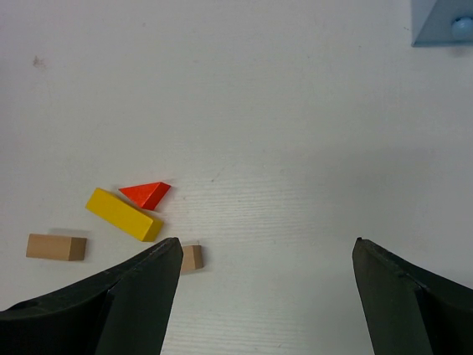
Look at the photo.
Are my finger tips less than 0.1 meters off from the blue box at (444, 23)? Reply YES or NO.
NO.
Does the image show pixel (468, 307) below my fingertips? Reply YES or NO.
YES.
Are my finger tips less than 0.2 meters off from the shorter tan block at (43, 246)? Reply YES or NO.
NO.
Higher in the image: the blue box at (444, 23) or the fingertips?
The blue box at (444, 23).
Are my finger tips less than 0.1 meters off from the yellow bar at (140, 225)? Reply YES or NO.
NO.
